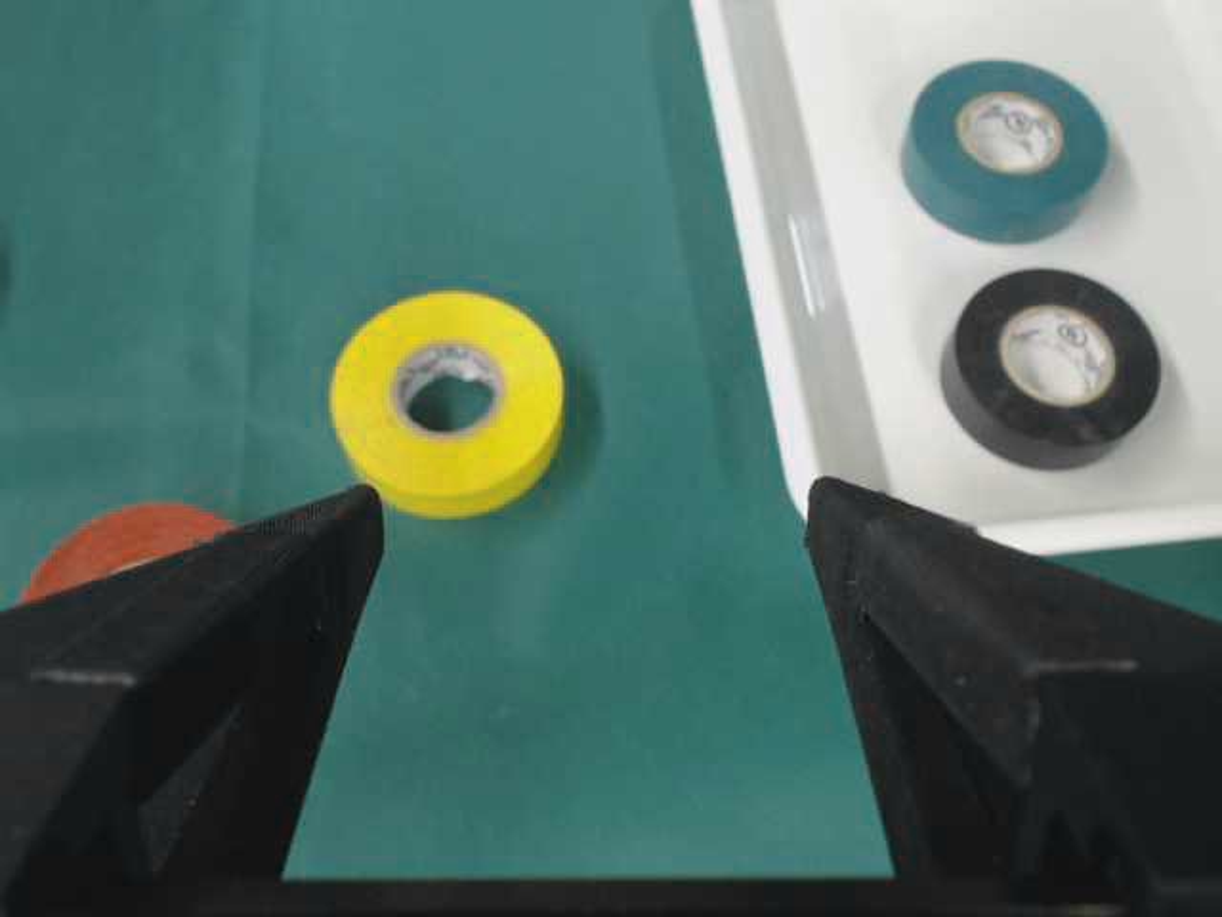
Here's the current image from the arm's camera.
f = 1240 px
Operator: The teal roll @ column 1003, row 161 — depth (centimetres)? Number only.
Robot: 43.7
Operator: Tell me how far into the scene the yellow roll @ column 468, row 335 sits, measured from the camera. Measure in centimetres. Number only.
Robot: 40.1
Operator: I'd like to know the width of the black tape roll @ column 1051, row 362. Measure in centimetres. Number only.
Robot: 6.4
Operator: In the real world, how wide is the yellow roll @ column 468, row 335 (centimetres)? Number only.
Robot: 7.2
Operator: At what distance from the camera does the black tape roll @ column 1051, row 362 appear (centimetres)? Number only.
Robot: 40.4
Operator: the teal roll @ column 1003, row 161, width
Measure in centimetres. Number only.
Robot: 6.6
